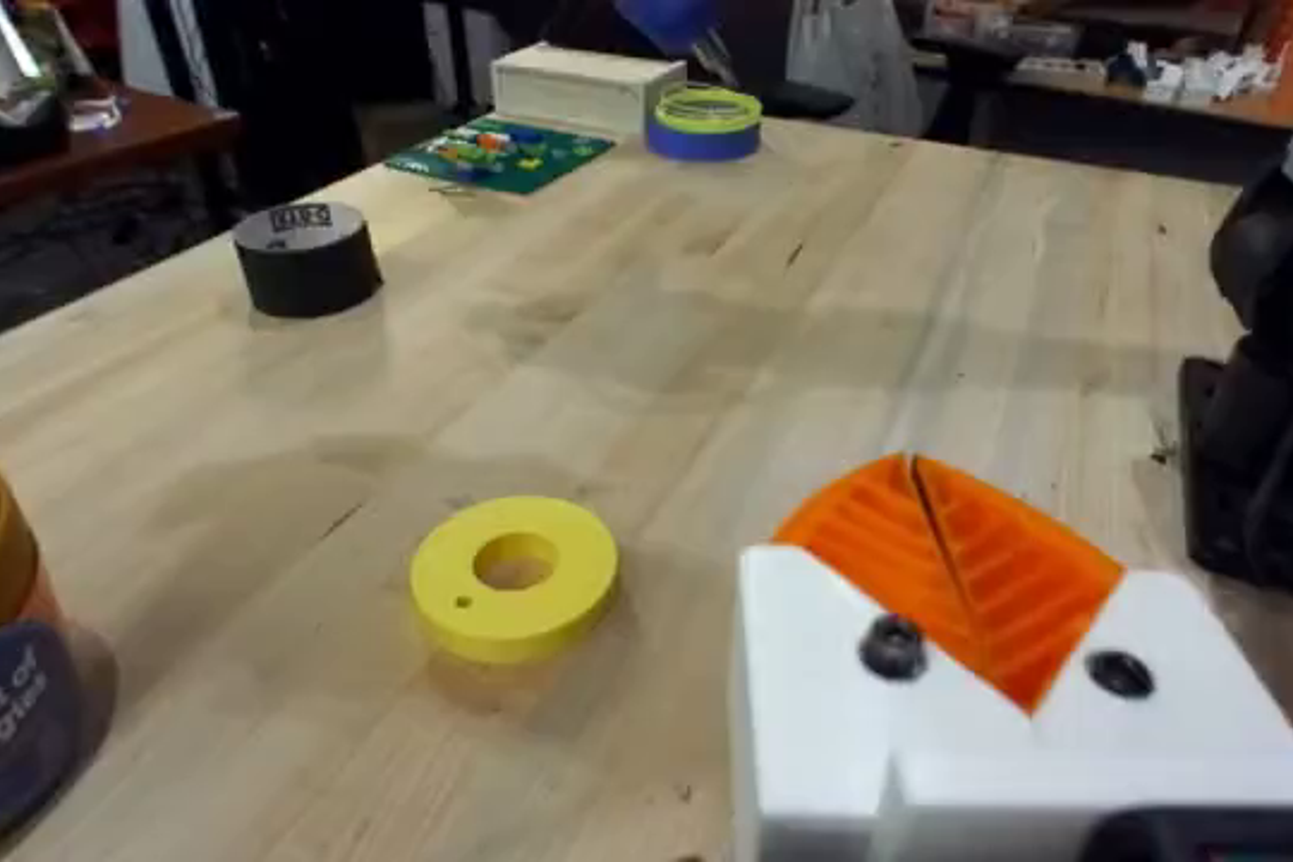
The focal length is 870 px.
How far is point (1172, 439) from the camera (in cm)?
50.0
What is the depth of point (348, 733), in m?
0.330
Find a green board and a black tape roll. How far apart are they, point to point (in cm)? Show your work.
Green board: pixel (539, 154), depth ≈ 86.3 cm
Black tape roll: pixel (305, 240), depth ≈ 59.6 cm
Gap across the image ≈ 18.4 cm
Depth gap = 86.3 - 59.6 = 26.7 cm
Total distance = √(gap across the image² + depth gap²) = √(18.4² + 26.7²) = 32.4 cm
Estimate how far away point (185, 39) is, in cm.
182.8
